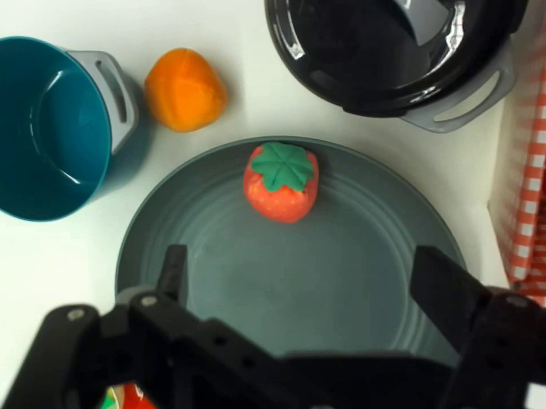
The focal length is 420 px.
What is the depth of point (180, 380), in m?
0.097
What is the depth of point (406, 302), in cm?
30.3
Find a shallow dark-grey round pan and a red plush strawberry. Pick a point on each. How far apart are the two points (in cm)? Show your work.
Shallow dark-grey round pan: at (300, 282), depth ≈ 32.3 cm
Red plush strawberry: at (282, 169), depth ≈ 26.0 cm
Offset in the image plane ≈ 8.5 cm
Depth offset = 32.3 − 26.0 = 6.3 cm
Total distance = √(offset in the image plane² + depth offset²) = √(8.5² + 6.3²) = 10.6 cm
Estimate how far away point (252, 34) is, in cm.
29.5
